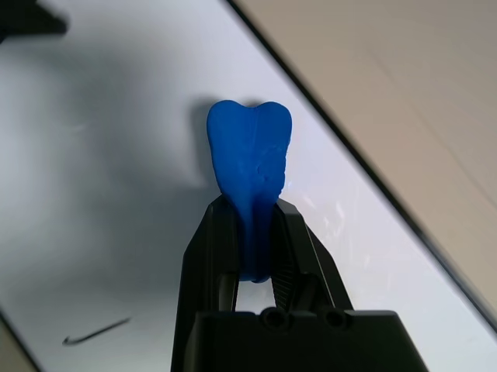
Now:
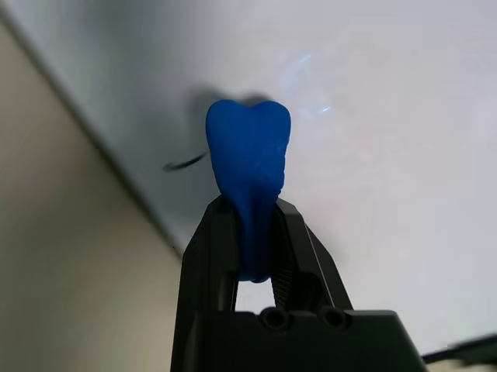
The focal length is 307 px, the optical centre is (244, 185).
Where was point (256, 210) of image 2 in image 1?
moved
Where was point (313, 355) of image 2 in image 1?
on the gripper
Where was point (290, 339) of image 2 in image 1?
on the gripper
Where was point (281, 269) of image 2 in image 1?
on the gripper
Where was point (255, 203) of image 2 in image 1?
moved
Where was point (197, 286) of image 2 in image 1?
on the gripper
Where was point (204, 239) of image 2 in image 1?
on the gripper
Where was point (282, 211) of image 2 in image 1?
on the gripper
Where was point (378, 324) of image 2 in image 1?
on the gripper
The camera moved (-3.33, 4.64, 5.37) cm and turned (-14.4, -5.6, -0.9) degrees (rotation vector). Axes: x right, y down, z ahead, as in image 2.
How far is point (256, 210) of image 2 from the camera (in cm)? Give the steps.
In image 1: it moved, so can't triangulate
Estimated depth ≈ 11.8 cm
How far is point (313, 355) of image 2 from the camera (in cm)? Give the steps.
In image 1: it moves with the camera, so can't triangulate
Estimated depth ≈ 6.0 cm
